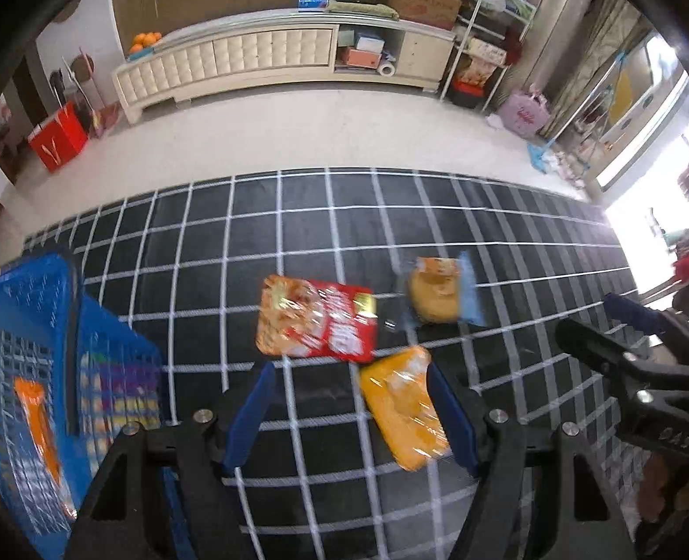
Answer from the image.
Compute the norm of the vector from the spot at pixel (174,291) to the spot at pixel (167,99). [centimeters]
~156.2 cm

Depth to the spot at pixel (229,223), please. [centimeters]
I'd estimate 23.5 cm.

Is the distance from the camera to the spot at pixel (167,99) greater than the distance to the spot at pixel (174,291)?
Yep.

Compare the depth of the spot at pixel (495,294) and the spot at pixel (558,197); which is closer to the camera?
That would be the spot at pixel (495,294).

